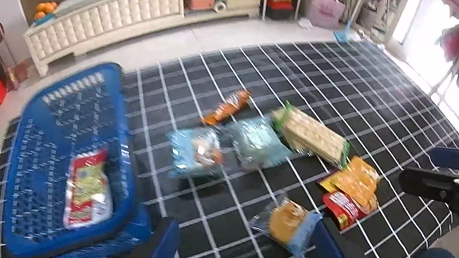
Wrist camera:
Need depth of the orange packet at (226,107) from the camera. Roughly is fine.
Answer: Approx. 37cm
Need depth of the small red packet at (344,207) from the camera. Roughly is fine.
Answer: Approx. 29cm
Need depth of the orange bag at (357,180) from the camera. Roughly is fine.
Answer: Approx. 32cm
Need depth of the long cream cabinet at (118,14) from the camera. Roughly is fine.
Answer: Approx. 110cm
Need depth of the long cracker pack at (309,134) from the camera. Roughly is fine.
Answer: Approx. 35cm
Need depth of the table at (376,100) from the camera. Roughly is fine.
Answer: Approx. 45cm
